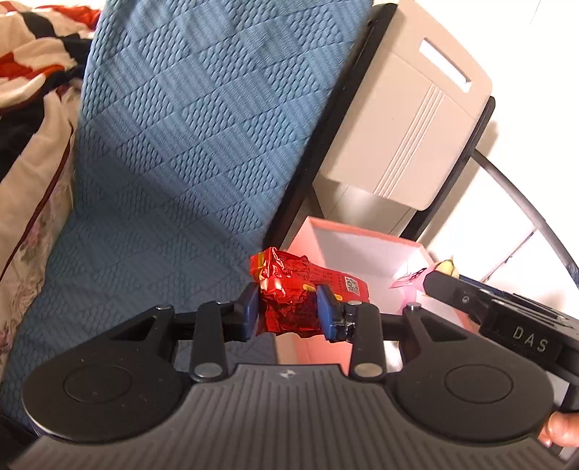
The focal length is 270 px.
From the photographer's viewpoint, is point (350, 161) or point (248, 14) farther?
point (350, 161)

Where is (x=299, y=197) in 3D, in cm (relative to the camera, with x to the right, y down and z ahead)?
(1.8, -4.7, 43.9)

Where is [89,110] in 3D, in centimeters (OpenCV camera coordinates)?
(-28.1, -16.6, 27.9)

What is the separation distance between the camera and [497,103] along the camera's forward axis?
51.0 centimetres

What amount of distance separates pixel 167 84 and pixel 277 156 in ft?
0.62

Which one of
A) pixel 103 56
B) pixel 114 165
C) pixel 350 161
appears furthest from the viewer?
pixel 350 161

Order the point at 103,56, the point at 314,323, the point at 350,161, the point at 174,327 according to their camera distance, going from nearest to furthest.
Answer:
the point at 174,327 < the point at 314,323 < the point at 103,56 < the point at 350,161

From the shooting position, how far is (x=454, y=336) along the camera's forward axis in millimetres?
72

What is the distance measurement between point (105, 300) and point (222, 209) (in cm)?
23.7

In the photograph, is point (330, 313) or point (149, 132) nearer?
point (330, 313)

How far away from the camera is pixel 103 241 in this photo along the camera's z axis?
0.36 meters

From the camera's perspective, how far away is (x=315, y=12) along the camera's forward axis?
0.900ft

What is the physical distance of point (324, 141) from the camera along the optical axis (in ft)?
1.27

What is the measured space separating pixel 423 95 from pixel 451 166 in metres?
0.18

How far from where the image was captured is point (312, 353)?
34.0cm

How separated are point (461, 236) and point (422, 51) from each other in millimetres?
446

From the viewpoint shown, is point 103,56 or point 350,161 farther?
point 350,161

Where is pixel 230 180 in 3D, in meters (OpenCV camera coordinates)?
(-0.090, -0.073, 0.409)

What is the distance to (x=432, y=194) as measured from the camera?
0.52 meters

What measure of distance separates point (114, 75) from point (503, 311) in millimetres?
459

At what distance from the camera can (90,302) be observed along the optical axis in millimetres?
282

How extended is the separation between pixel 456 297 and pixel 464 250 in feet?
1.70

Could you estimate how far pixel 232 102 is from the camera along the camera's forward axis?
0.34 m
